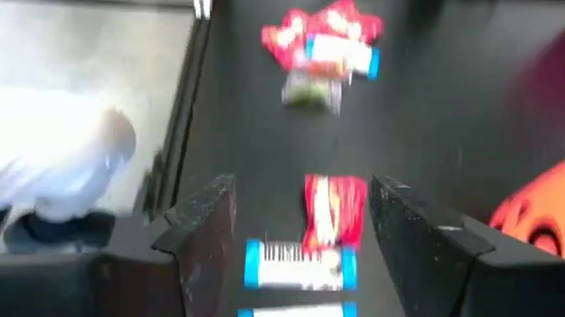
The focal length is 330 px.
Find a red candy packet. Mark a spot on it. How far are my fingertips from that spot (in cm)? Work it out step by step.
Where the fingertips would meet: at (306, 191), depth ≈ 10.9 cm
Red candy packet: at (334, 193), depth ≈ 30.1 cm
Forward = object depth − fingertip depth = 30.1 − 10.9 = 19.2 cm
Right of the fingertips ≈ 4.4 cm
Down from the fingertips ≈ 3.4 cm
Total distance = √(forward² + right² + down²) = √(19.2² + 4.4² + 3.4²) = 20.0 cm
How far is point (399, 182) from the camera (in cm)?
32.8
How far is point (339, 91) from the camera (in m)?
0.381
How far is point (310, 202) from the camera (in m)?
0.303
